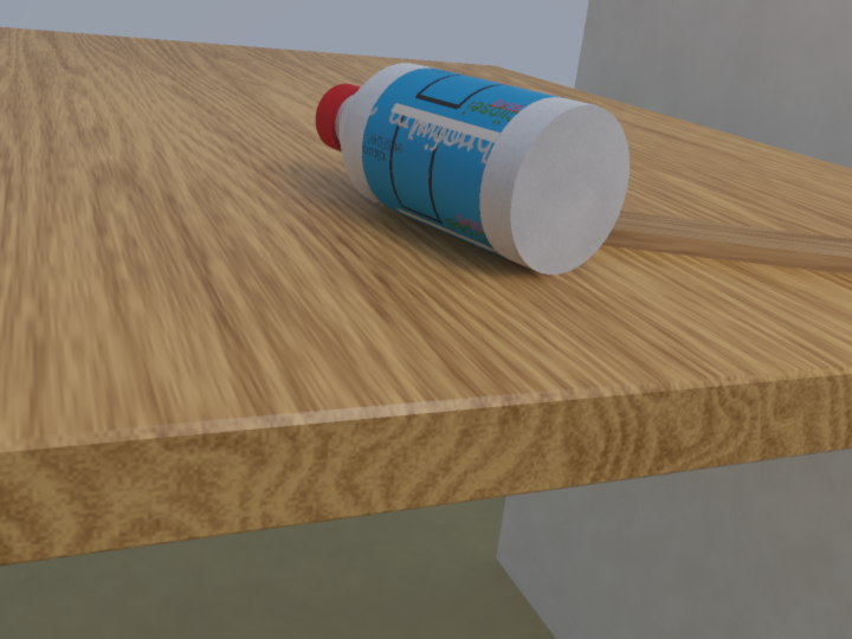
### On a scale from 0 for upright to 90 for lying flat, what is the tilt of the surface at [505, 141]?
33 degrees

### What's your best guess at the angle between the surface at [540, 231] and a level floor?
90 degrees

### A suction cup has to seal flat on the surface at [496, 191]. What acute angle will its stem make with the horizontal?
1 degree

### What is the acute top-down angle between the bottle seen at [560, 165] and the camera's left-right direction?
51 degrees

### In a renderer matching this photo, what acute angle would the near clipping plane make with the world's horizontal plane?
69 degrees

